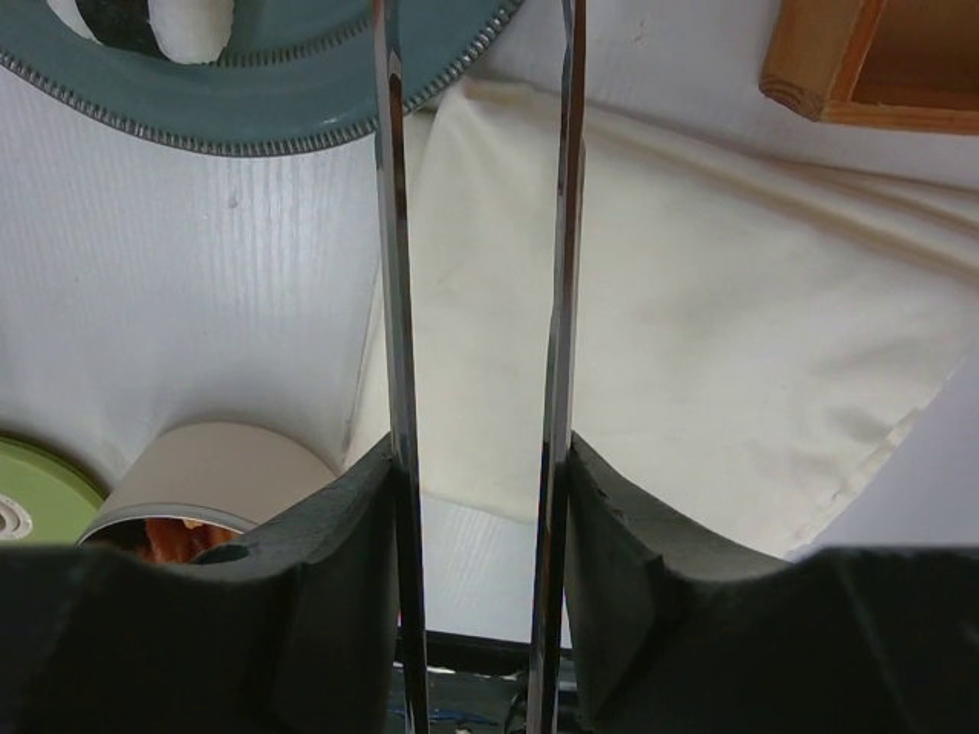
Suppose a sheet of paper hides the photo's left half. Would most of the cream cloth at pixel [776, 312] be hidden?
No.
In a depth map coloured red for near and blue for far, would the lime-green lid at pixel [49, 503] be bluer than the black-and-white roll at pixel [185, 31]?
Yes.
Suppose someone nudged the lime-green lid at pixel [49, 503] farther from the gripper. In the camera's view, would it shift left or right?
Left.
